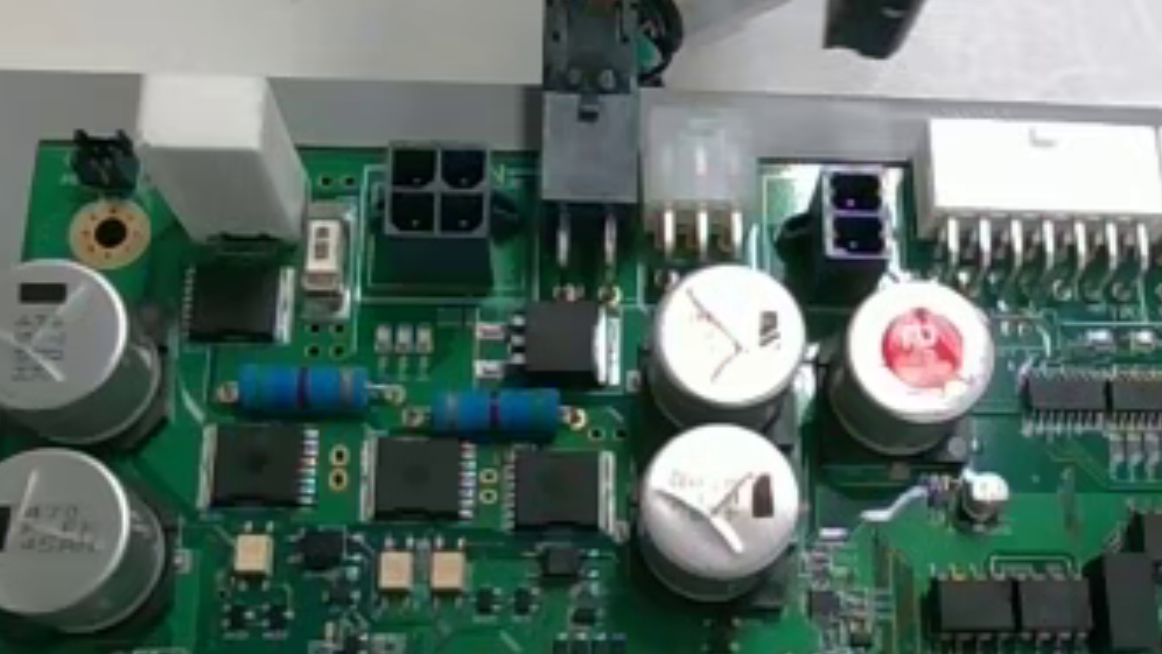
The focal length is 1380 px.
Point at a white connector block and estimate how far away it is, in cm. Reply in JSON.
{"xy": [222, 162], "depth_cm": 15.1}
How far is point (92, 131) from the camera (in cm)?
17.3
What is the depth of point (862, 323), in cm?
15.9
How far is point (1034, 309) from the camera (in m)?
0.18
